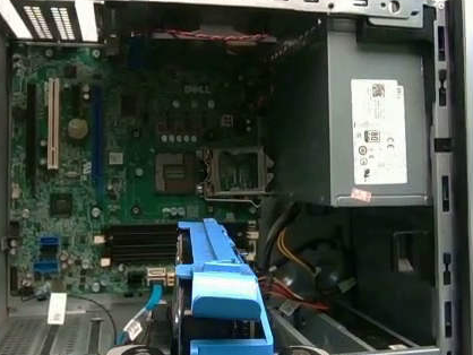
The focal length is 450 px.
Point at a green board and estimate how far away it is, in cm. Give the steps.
Position in the image: (142, 111)
Opposite edges: (134, 291), (138, 40)
Span in pixels = sqrt((138 - 134)^2 + (291 - 40)^2) = 251 px
Real span ≈ 24.1 cm
Depth = focal length * real span / span in pixels = 450 * 24.1 / 251 = 43.2 cm
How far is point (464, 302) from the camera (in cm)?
32.1
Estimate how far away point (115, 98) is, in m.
0.440
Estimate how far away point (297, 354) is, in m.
0.111
